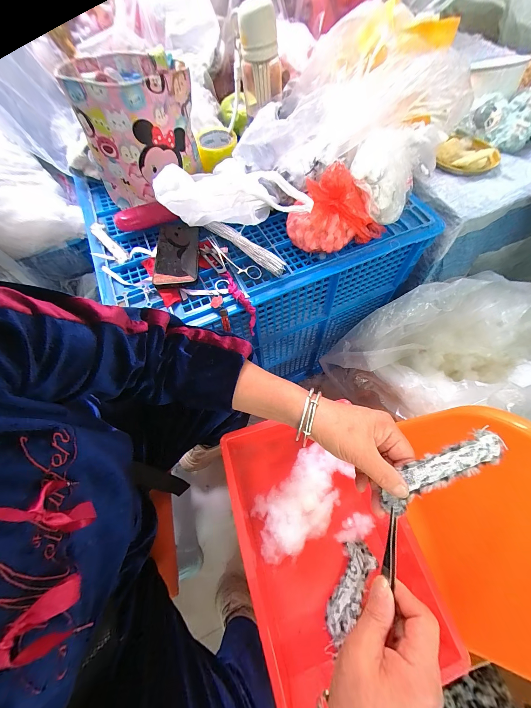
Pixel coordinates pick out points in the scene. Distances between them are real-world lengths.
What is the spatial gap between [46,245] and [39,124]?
33.0 cm

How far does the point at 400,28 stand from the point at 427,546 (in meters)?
0.839

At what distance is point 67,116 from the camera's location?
22.40 inches

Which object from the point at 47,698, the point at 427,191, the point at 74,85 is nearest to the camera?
the point at 47,698

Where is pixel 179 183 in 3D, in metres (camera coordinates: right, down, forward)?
(-0.146, -0.288, 0.443)

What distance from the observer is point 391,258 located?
538 millimetres

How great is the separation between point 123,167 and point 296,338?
489 millimetres

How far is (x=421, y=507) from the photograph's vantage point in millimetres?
415

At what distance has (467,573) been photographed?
35.0 cm

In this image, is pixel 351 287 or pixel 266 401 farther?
pixel 351 287

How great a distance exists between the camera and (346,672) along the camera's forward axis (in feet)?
0.669

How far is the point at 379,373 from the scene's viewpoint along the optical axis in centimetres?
57.0

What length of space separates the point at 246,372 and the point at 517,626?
0.437 metres

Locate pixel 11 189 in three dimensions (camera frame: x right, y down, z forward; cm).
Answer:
(-62.8, -40.6, 64.3)

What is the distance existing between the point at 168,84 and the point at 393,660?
2.617 feet

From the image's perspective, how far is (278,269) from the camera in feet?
1.510

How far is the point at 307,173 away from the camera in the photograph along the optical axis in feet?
1.525

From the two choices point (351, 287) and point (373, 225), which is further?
point (351, 287)

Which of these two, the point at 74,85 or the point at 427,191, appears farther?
the point at 427,191

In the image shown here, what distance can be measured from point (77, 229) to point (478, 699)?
4.765ft

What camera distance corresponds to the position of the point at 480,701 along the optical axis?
0.495 m

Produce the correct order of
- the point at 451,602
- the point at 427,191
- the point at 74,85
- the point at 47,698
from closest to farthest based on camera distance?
the point at 47,698 → the point at 451,602 → the point at 74,85 → the point at 427,191

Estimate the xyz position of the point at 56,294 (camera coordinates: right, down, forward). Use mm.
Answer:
(-204, -57, 251)
